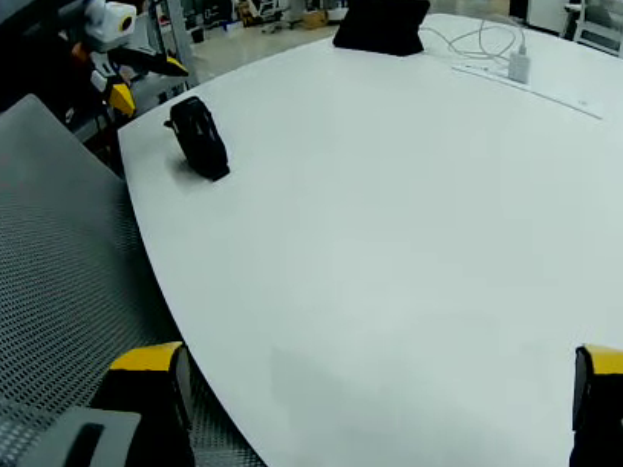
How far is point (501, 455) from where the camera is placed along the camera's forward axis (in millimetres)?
135

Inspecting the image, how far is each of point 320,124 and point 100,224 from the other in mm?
313

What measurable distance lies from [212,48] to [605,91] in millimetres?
4552

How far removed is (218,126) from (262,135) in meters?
0.104

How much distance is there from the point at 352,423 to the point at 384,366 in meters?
0.044

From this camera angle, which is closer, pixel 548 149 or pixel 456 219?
pixel 456 219

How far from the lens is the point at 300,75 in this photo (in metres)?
0.590

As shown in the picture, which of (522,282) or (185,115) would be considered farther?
(185,115)

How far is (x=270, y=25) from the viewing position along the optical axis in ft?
13.169

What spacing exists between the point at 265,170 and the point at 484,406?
32.0 centimetres

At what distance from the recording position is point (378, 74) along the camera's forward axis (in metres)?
0.536

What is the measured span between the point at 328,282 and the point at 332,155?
175mm

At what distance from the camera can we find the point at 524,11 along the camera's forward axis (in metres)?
3.320

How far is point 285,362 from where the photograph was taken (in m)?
0.212

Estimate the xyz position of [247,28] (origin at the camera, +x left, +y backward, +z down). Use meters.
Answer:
(1.148, -4.275, -3.109)

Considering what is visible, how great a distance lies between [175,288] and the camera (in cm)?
27.4

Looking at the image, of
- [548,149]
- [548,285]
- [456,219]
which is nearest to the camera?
[548,285]

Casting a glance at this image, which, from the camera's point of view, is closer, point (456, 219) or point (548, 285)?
point (548, 285)

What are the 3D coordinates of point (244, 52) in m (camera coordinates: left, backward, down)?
(0.851, -3.245, -2.002)

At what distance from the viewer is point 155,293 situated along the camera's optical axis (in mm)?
303

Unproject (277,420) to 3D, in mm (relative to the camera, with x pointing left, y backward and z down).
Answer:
(27, -184, 119)

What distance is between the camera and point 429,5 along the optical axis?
0.525 metres

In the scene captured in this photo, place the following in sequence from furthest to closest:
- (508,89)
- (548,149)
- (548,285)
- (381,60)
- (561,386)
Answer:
(381,60)
(508,89)
(548,149)
(548,285)
(561,386)
